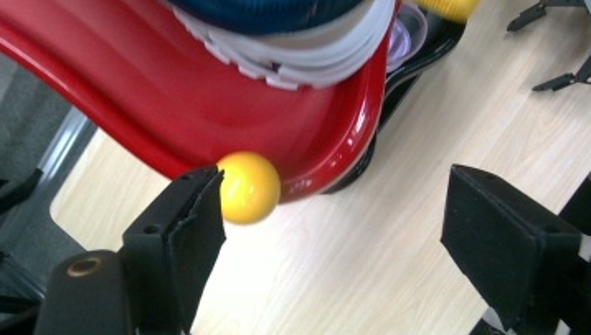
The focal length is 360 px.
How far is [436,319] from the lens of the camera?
456 mm

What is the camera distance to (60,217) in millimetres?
562

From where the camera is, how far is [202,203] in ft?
0.278

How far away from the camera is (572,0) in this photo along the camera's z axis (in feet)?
1.249

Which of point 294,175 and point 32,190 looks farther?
point 32,190

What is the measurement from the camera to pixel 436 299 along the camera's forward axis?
457 millimetres

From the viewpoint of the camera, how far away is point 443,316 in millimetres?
454

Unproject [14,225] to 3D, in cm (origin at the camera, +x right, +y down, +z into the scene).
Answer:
(-105.9, 21.8, 135.0)

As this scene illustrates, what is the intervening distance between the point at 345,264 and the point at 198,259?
0.423m

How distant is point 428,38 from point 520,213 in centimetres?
34.2

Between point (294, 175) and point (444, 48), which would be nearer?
point (294, 175)

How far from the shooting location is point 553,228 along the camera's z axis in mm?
66

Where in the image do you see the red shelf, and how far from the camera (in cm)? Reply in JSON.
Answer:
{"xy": [197, 109], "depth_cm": 17.7}

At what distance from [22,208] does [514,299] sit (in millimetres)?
1665

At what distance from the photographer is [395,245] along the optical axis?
0.469m

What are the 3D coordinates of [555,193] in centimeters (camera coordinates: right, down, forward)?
(32.0, 3.2, 43.4)

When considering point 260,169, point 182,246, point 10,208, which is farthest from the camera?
point 10,208

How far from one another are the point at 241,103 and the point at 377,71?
6.8 centimetres
